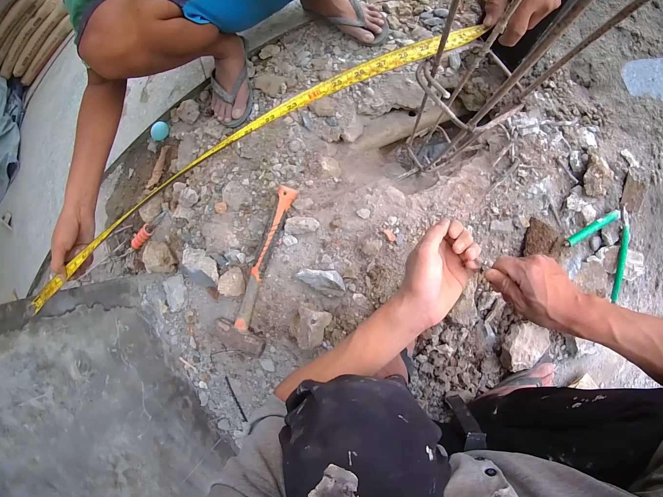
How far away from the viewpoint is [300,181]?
2.172 ft

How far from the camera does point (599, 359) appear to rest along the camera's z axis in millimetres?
467

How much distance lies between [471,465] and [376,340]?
0.594ft

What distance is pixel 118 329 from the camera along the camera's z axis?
0.561 metres

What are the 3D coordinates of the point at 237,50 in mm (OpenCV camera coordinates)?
(-235, -459, 564)

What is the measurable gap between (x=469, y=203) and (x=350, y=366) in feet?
1.254

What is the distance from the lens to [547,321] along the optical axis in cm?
27.1

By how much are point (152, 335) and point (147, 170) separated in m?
0.482

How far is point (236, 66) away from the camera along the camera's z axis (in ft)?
1.931

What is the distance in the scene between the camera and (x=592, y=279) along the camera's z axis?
413 millimetres

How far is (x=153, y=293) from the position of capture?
29.20 inches

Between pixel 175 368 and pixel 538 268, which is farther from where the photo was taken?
pixel 175 368

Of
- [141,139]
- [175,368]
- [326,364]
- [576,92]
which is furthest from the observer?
[141,139]

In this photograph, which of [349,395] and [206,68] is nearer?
[349,395]

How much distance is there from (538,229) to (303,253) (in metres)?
0.474

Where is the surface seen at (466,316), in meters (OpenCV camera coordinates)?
(0.254, 0.129, 0.514)

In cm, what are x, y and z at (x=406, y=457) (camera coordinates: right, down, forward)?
(3.8, 11.6, 13.3)

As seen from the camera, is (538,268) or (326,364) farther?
(326,364)

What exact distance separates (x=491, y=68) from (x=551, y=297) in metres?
0.626

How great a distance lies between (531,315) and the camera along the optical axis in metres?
0.284

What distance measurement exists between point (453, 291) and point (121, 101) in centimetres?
65.7

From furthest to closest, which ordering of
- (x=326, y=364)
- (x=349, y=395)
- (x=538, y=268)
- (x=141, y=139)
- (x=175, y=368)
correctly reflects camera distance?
1. (x=141, y=139)
2. (x=175, y=368)
3. (x=326, y=364)
4. (x=538, y=268)
5. (x=349, y=395)

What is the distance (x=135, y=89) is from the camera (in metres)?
0.751
